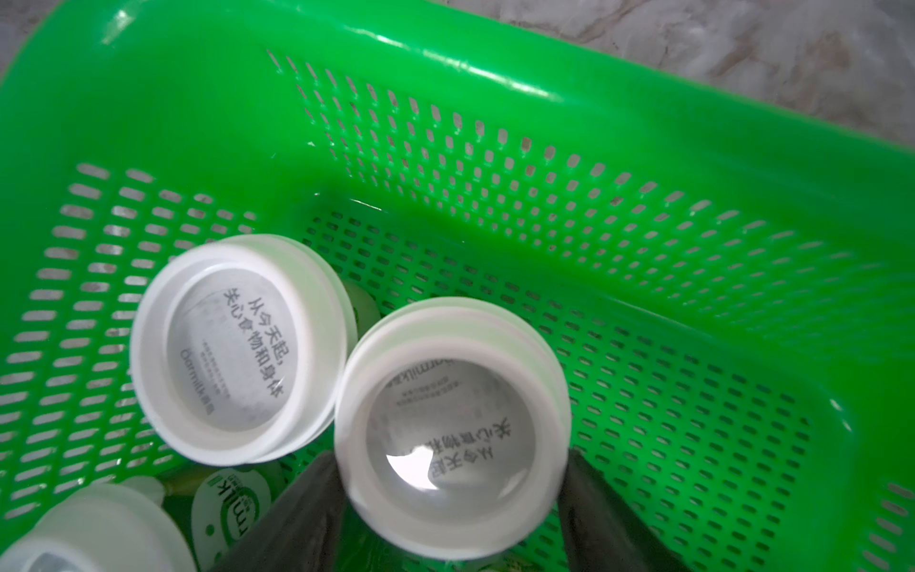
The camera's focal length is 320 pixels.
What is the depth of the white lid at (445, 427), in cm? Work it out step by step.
Real size: about 6.2 cm
Edges: (335, 422), (570, 434)
Size in the image = sqrt((570 - 335)^2 + (434 - 422)^2) = 235 px
Depth = focal length * real size / size in the image = 320 * 6.2 / 235 = 8.4 cm
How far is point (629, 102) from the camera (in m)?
0.076
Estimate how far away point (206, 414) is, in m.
0.103
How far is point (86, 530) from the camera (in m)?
0.105
